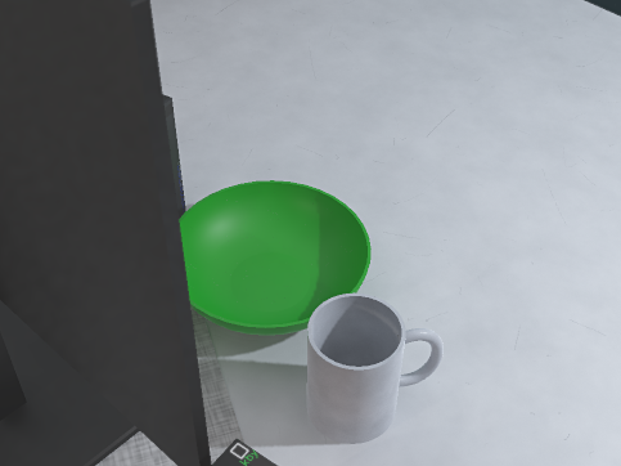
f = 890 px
Query: What is the depth value of the mug at (x=360, y=341)?
Result: 28.9in.
Query: camera to the bowl at (x=270, y=255) distance pls
Result: 33.7in.
Query: quick check: the spot at pixel (x=62, y=161) or the spot at pixel (x=580, y=354) closer to cam?
Result: The spot at pixel (x=62, y=161).
Query: Depth to the spot at pixel (x=208, y=206), please.
Result: 33.6in.
Query: depth of the spot at pixel (x=354, y=269)
Result: 32.2in.
Query: Compared with the spot at pixel (x=458, y=27), is the spot at pixel (x=340, y=251) closer to the camera? Reply YES or NO.
Result: YES.
Query: i need the depth for the spot at pixel (x=377, y=367)
Result: 25.5in.
Query: Q: distance between the spot at pixel (x=580, y=354) and the bowl at (x=270, y=255)?
Result: 11.9in.
